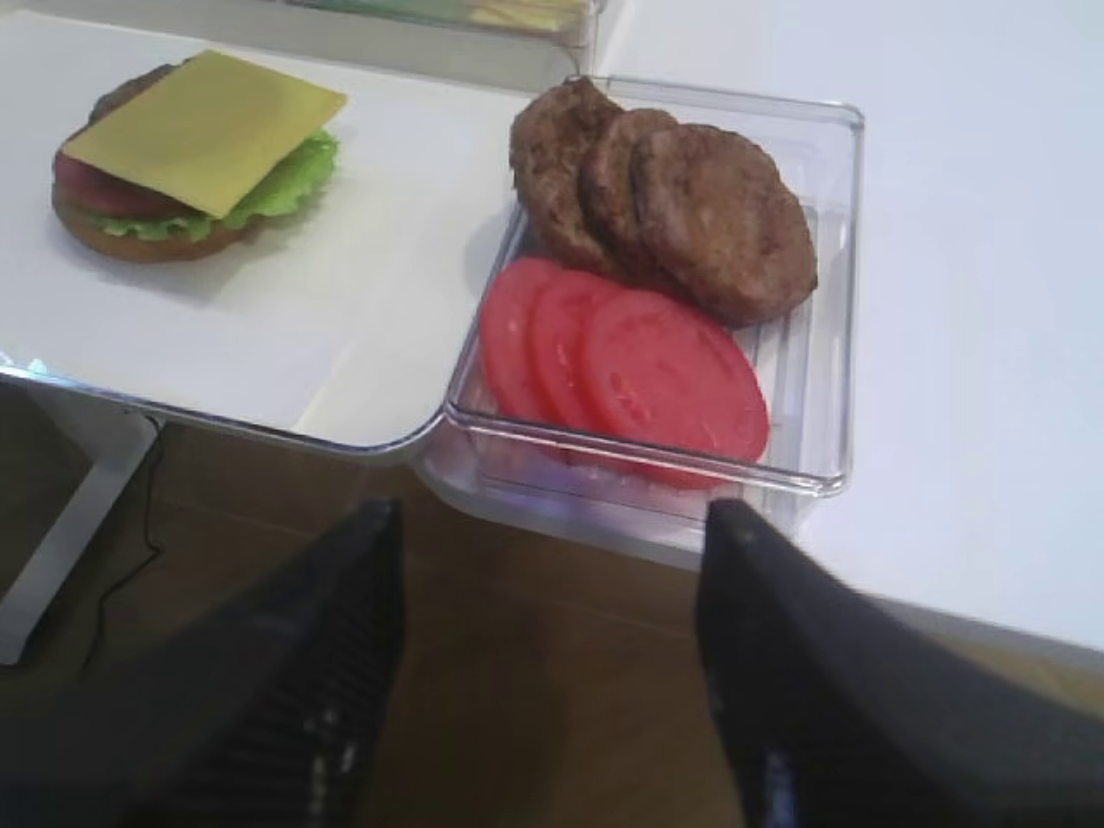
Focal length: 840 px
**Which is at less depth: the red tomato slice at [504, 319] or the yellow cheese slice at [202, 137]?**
the red tomato slice

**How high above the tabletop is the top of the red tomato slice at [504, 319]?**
5.0 centimetres

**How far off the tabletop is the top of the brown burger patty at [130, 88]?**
4.1 centimetres

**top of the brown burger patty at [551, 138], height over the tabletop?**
6.5 centimetres

